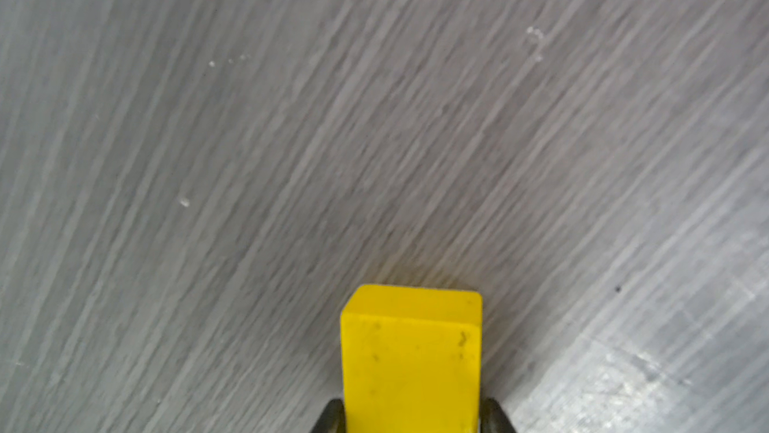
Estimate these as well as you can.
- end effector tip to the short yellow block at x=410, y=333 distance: 2.7cm.
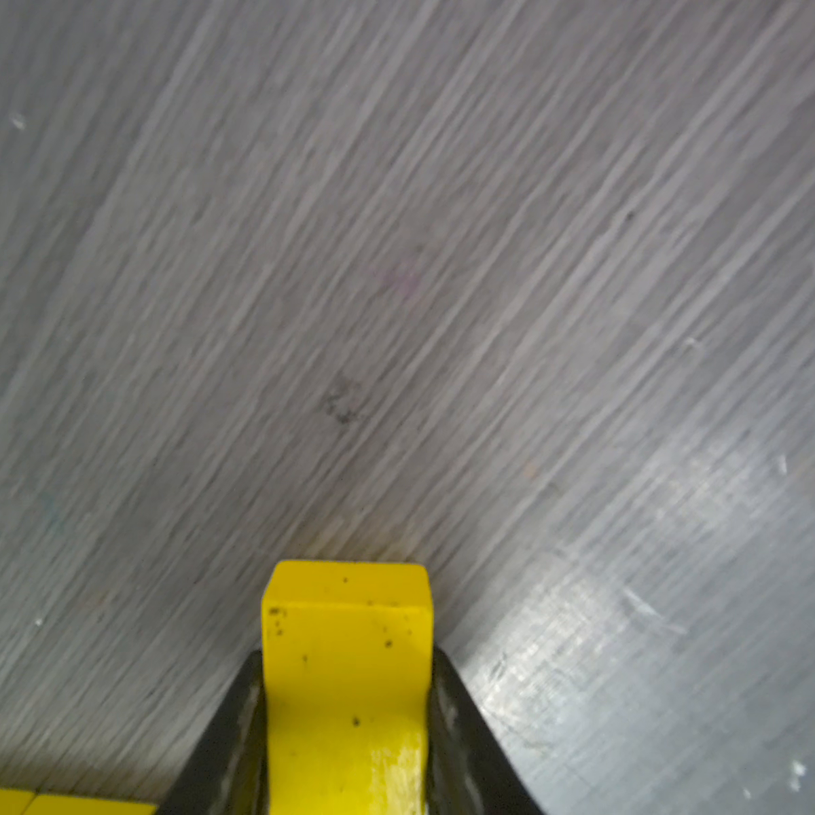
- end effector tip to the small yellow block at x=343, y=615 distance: 2.5cm.
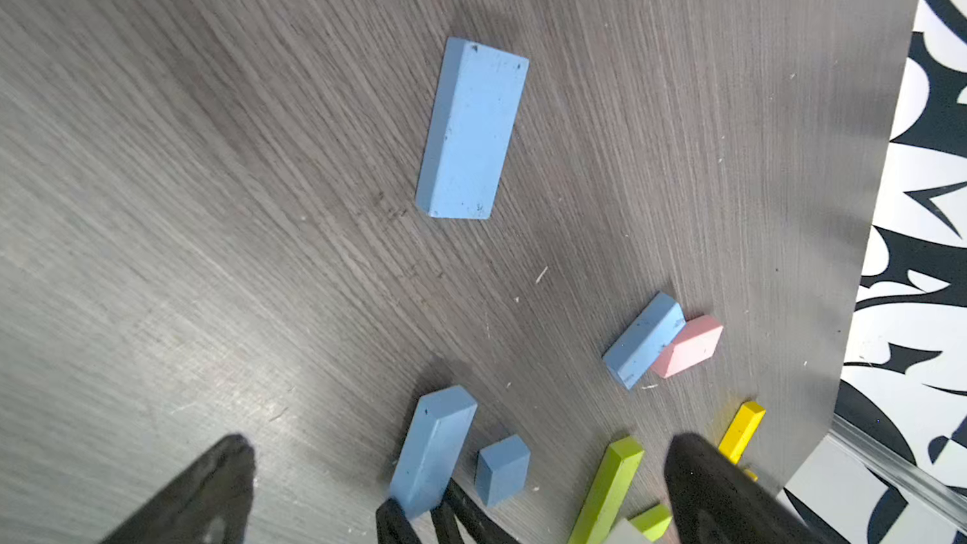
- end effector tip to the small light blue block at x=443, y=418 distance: 10.5cm.
